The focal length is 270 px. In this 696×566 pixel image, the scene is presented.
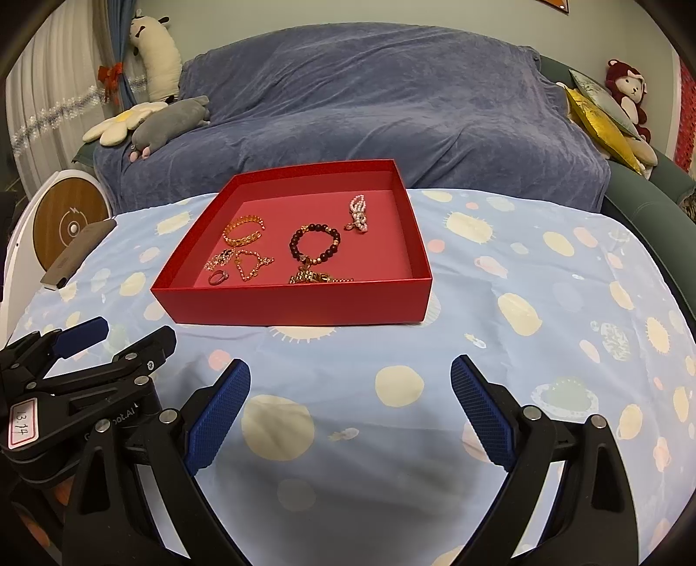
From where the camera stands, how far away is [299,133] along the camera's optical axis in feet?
2.437

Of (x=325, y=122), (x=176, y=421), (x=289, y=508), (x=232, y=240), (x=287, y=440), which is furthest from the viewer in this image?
(x=325, y=122)

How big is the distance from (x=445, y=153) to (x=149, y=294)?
2.659 ft

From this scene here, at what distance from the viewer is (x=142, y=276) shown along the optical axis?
0.281 metres

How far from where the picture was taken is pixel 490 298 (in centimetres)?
22.2

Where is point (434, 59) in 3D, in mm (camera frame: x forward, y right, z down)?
(863, 395, -1021)

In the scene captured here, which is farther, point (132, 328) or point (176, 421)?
point (132, 328)

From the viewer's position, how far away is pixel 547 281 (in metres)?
0.236

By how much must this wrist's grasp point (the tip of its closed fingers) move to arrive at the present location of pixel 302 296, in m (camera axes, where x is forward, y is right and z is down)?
(0.061, -0.034, -0.027)

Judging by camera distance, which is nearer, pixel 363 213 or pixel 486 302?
pixel 486 302

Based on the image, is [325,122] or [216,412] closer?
[216,412]

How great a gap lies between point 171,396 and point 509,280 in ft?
1.093

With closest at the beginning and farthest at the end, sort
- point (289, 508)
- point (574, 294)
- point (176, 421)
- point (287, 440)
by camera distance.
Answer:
1. point (176, 421)
2. point (289, 508)
3. point (287, 440)
4. point (574, 294)

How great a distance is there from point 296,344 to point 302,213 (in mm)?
201

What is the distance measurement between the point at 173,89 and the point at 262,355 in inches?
74.00

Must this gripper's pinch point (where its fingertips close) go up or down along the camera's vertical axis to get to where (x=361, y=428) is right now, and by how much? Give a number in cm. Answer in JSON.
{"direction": "down", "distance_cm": 5.9}

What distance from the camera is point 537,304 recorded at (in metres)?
0.215

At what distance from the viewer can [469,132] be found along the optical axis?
697 mm

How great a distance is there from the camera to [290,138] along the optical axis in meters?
0.744

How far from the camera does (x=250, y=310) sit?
0.205 m

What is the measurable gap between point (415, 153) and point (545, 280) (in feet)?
2.027

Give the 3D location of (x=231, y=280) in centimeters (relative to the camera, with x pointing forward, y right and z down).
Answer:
(26.7, -12.5, -0.3)

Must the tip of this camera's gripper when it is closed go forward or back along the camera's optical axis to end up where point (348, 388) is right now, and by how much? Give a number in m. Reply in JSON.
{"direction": "forward", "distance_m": 0.051}

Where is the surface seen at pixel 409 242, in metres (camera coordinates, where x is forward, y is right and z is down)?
(0.256, 0.060, -0.039)

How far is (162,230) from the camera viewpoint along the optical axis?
0.356m

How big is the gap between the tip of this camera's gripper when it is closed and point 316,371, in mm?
72

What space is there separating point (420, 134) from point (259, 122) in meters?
0.633
